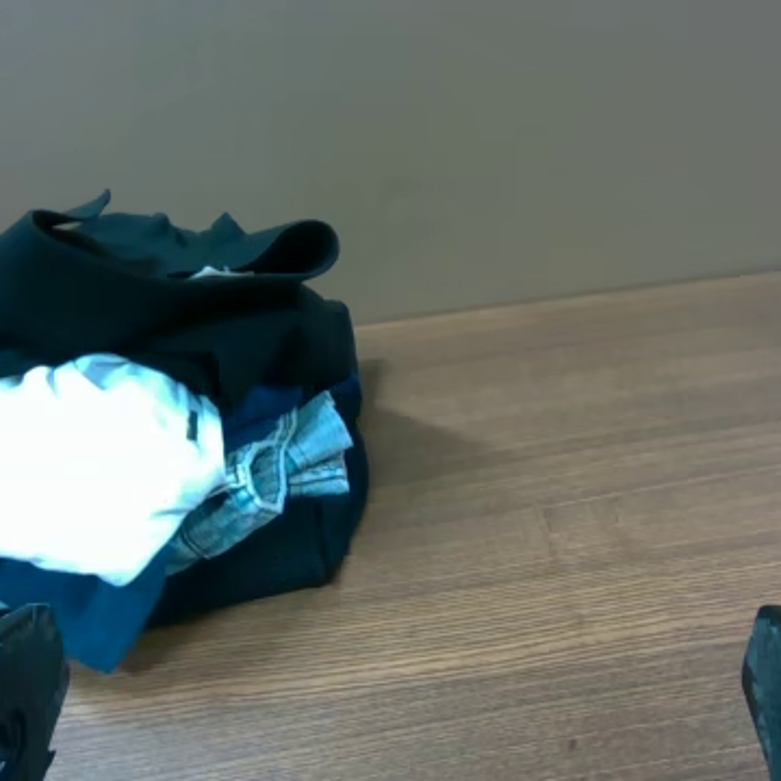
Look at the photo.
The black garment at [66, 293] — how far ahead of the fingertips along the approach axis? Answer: about 21.0 cm
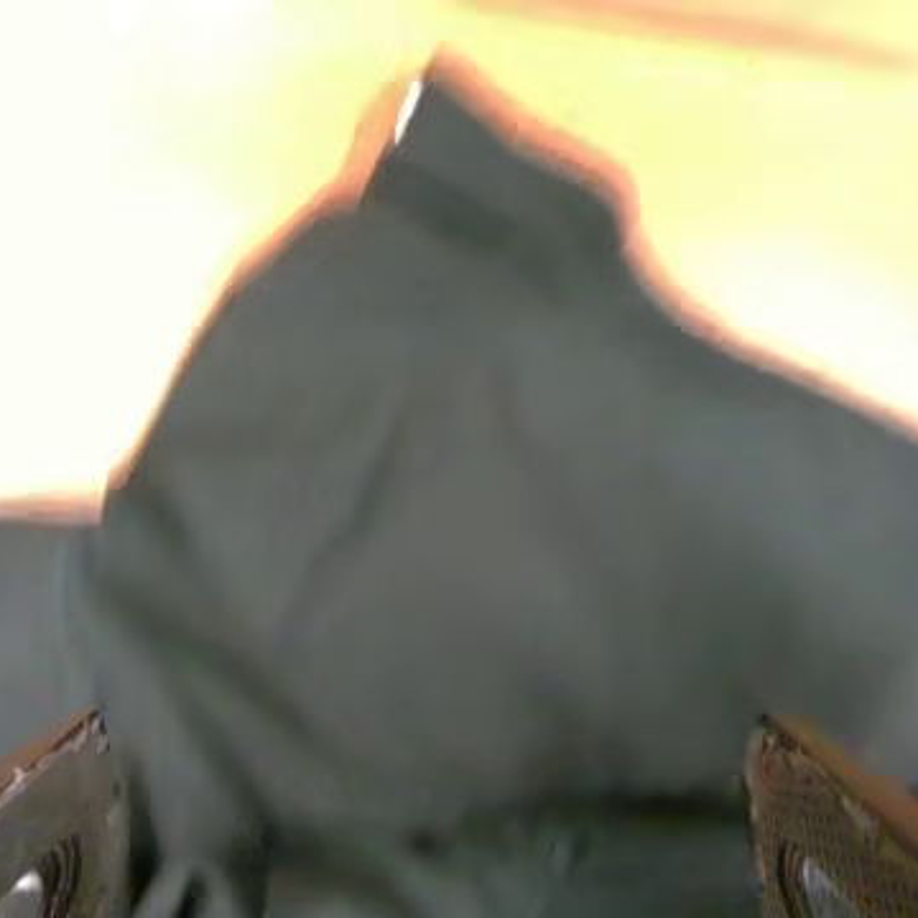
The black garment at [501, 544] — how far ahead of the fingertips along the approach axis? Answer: about 21.8 cm
